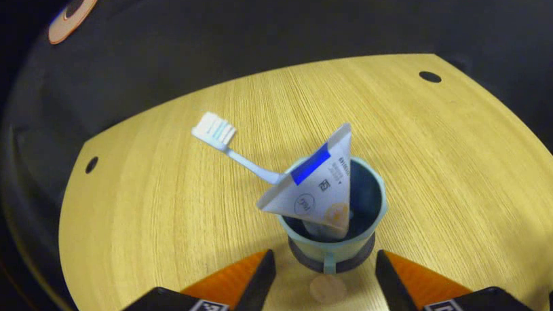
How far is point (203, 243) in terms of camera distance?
24.4 cm

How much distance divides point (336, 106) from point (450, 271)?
338 millimetres

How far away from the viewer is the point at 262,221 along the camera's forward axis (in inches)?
9.89

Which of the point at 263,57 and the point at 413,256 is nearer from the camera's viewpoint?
the point at 413,256

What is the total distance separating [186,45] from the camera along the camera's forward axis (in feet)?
1.15

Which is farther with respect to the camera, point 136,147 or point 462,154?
point 136,147

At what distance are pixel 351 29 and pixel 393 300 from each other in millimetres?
495

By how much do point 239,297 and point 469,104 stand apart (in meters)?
0.52

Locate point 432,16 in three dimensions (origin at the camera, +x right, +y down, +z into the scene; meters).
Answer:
(0.338, -0.390, 0.310)

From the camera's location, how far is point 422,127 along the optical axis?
11.62 inches

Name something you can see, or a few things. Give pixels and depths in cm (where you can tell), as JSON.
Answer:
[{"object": "coaster", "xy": [355, 260]}, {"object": "light wood-grain tabletop", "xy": [484, 187], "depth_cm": 20.0}]

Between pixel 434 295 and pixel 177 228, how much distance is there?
296mm

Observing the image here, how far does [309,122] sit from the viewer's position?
1.140ft

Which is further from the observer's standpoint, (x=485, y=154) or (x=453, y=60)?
(x=453, y=60)

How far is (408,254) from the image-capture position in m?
0.18

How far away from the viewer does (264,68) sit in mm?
441

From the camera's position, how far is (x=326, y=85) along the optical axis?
407 mm

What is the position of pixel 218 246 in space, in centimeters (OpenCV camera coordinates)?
(-7.5, 12.3, 23.8)
